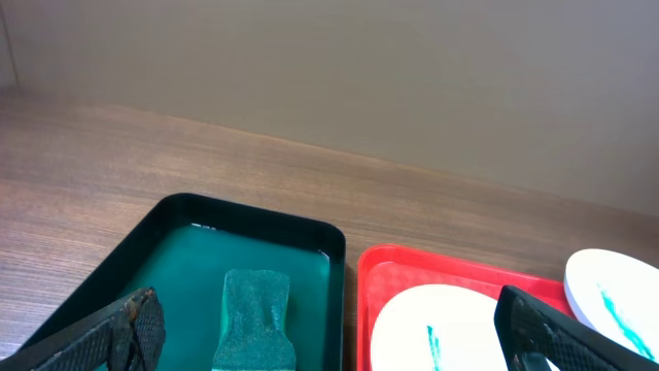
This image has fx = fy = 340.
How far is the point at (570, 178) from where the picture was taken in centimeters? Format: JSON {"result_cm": 65.5}
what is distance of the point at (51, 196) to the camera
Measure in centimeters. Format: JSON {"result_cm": 35.7}
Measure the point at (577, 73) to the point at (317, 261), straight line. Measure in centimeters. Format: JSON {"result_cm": 54.3}
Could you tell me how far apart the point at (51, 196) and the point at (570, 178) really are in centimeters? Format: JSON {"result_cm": 83.3}
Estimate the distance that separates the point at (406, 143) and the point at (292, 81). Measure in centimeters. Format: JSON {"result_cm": 23.3}
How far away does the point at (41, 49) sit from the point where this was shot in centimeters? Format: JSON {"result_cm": 54.3}
